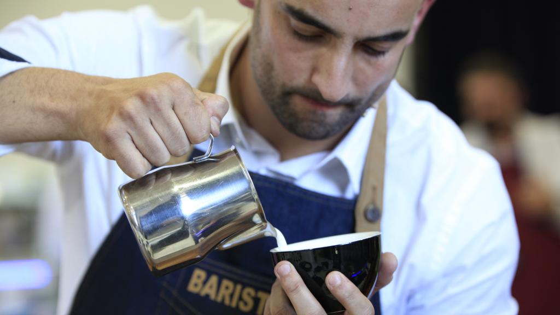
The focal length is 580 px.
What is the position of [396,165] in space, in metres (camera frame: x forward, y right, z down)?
(1.30, 0.26, 0.02)

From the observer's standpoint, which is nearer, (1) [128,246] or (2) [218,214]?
(2) [218,214]

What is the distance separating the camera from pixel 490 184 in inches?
51.4

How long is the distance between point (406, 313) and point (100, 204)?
73 cm

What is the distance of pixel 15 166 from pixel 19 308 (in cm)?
71

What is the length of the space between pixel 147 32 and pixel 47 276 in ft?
4.34

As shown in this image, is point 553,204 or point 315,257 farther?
point 553,204

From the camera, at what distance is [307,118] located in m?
1.12

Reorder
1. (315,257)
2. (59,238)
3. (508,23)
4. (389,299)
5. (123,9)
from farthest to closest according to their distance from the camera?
(508,23) → (123,9) → (59,238) → (389,299) → (315,257)

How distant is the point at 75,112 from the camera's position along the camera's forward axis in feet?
2.97

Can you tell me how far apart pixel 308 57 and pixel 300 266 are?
0.41 meters

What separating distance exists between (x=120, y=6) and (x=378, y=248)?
2.16 metres

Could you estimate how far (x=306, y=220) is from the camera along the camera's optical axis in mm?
1164

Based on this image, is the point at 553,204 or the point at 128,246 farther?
the point at 553,204

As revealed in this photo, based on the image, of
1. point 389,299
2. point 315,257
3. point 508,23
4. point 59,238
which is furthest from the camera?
point 508,23

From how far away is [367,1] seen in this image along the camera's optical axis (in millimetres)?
970

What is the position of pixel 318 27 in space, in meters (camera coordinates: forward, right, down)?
(1.00, 0.07, -0.23)

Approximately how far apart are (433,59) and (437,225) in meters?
2.65

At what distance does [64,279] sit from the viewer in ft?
4.61

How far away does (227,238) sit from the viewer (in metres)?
0.89

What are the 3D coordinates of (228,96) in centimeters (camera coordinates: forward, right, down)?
(128, -11, -14)

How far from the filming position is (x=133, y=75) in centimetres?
137

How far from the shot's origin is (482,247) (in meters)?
1.25
